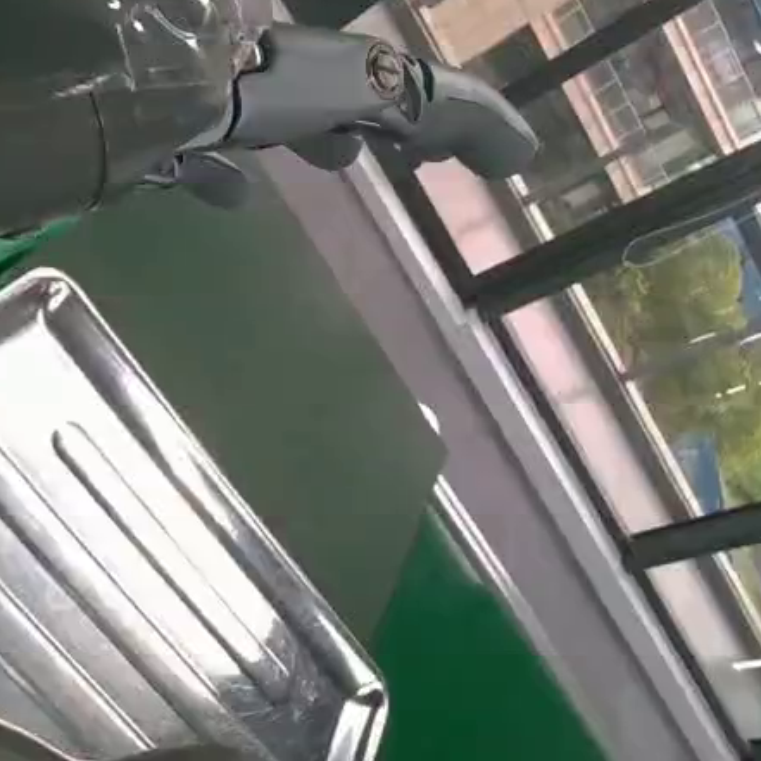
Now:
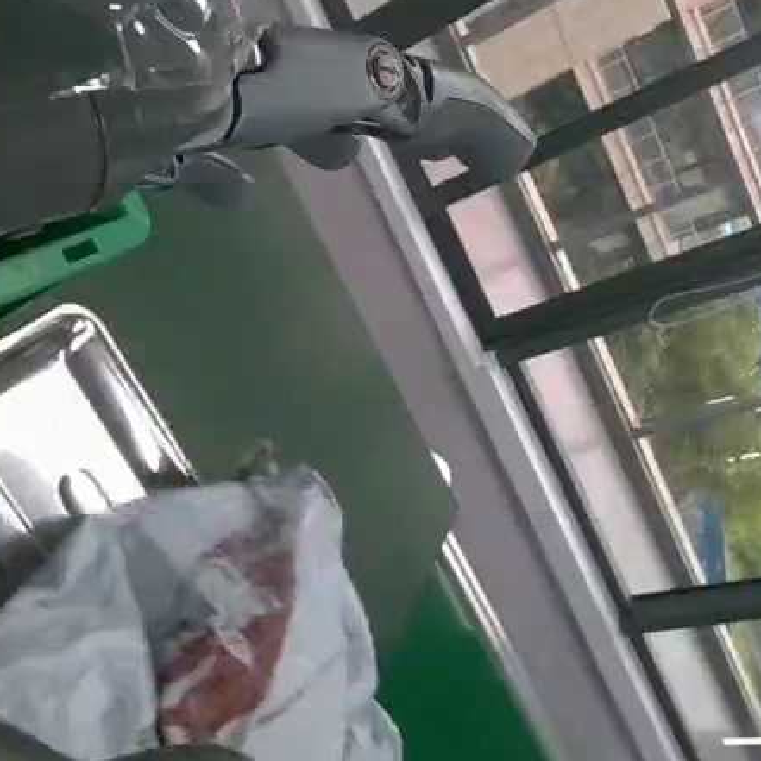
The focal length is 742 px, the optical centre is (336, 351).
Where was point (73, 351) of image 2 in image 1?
[51, 310]
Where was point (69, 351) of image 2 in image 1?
[48, 310]
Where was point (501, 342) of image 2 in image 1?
[480, 299]
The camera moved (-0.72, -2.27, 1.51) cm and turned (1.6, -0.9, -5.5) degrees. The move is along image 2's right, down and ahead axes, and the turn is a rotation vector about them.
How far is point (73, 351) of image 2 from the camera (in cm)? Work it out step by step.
Same point in image 1: (51, 310)
Lens distortion: small
Without the rotation = (51, 310) rotated by (-1.6, 0.9, 5.5) degrees = (69, 305)
Shift in y = 305 − 351 = -46 px
Pixels from centre = 305 − 351 = -46 px
Depth = (focal length × move down − pixels from centre × move ahead) / shift = (742 × (-2.27) − (-46) × 1.51) / (-46) = (-1684.34 − (-69.46)) / (-46) = -1614.88 / (-46) = 35.1 cm
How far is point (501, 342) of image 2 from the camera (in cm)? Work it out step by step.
Same point in image 1: (480, 299)
Lens distortion: small
Without the rotation = (480, 299) rotated by (-1.6, 0.9, 5.5) degrees = (495, 334)
Shift in y = 334 − 342 = -8 px, too small to triangulate
Estimated depth ≈ 239.5 cm
